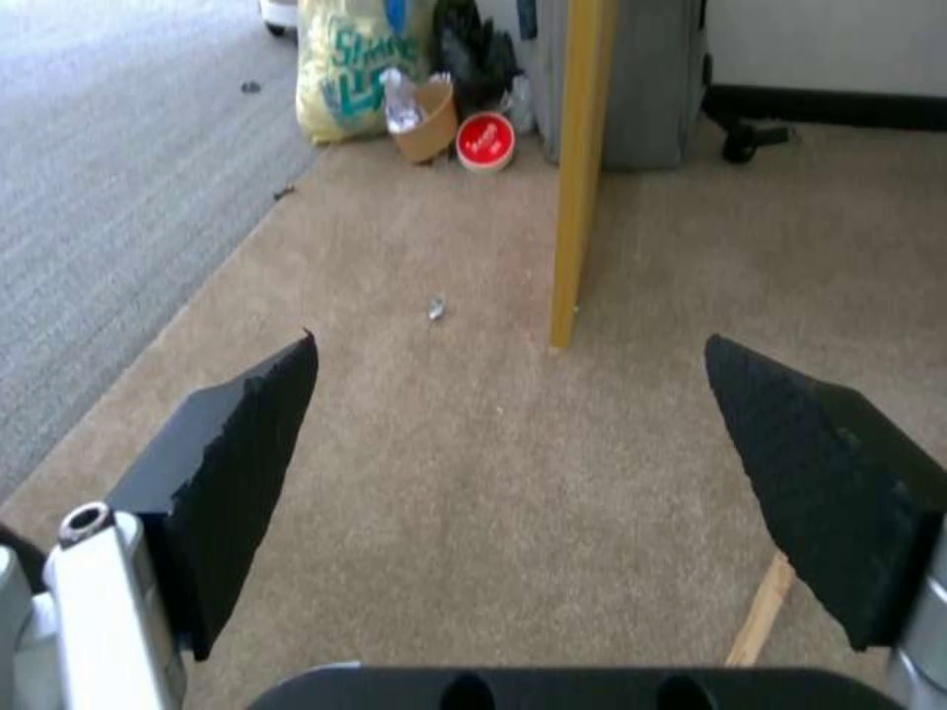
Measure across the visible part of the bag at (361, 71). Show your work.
Actual size ≈ 27.5 cm
Opposite edges: (298, 71), (427, 71)
Size in pixels = 427 - 298 = 129 px
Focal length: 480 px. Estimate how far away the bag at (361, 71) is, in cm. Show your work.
Distance from the camera = focal length * actual size / size in pixels = 480 * 27.5 / 129 = 102.3 cm
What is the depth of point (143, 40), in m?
1.60
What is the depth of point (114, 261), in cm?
81.5
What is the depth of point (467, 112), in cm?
97.2
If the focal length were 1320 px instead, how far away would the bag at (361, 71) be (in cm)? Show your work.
Distance from the camera = focal length * actual size / size in pixels = 1320 * 27.5 / 129 = 281.4 cm
